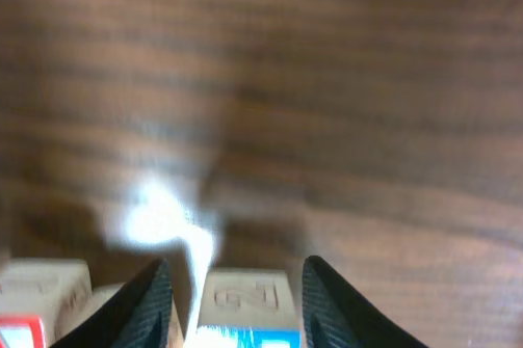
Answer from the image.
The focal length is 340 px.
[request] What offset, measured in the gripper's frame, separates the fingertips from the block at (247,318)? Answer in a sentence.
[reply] The move is 0.005m to the right, 0.009m down and 0.004m back.
